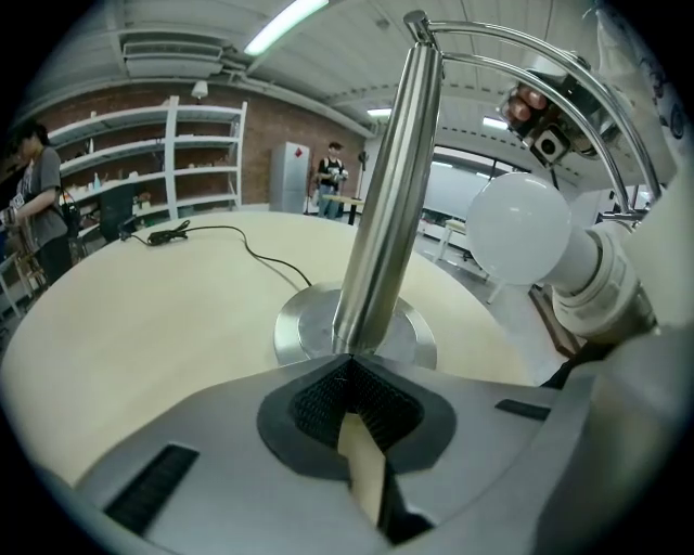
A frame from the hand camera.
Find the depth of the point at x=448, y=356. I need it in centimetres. approximately 15 cm
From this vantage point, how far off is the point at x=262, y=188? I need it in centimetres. approximately 284 cm
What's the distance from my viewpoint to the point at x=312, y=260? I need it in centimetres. approximately 29 cm
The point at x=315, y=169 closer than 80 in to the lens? no
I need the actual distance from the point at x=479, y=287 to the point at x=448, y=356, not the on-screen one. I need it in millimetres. approximately 2634 mm
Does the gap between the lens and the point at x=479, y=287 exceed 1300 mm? yes
